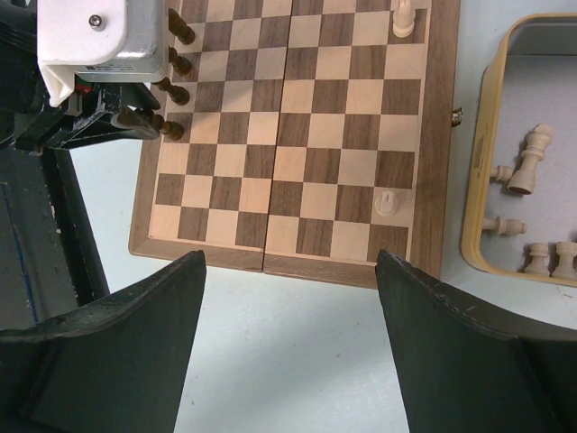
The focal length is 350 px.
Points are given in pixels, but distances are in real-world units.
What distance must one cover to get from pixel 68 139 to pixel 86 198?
0.566 ft

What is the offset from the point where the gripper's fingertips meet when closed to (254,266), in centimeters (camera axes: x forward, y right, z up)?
(15.8, -3.2, -2.5)

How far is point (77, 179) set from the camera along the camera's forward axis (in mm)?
399

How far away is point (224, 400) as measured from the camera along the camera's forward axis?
0.330 meters

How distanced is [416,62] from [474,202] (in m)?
0.124

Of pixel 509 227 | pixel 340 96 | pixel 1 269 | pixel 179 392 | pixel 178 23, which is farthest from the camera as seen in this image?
pixel 1 269

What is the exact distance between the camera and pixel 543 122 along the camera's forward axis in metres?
0.277

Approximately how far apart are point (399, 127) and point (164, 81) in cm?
20.5

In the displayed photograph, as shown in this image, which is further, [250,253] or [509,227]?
[250,253]

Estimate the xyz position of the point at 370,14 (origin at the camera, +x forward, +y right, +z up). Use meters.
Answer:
(0.300, 0.067, 0.175)

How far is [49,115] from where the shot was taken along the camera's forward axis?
197mm

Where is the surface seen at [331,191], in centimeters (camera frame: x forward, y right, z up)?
(29.6, 3.3, 2.2)

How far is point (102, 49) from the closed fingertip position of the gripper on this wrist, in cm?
12.2

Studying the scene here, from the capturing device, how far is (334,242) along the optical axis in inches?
11.46

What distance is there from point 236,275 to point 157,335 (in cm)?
24.2

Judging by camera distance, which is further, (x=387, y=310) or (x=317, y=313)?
(x=317, y=313)

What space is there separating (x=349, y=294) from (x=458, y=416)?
23.2cm

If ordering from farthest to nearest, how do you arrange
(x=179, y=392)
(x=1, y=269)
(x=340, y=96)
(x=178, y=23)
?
(x=1, y=269)
(x=178, y=23)
(x=340, y=96)
(x=179, y=392)

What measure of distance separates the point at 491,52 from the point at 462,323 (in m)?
0.304

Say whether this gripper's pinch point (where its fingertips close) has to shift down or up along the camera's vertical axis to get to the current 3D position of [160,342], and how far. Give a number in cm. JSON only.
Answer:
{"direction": "down", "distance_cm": 1.8}

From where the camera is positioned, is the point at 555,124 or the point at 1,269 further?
the point at 1,269

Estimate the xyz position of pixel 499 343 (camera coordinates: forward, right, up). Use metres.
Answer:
(0.061, 0.036, -0.022)

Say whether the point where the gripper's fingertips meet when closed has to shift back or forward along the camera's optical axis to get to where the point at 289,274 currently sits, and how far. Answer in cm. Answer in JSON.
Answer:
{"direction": "forward", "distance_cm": 14.9}

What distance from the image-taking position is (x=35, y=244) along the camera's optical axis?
0.403 m

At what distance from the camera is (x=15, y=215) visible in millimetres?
414

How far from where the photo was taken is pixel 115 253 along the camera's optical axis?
0.377 metres

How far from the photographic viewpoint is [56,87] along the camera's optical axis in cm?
17.4
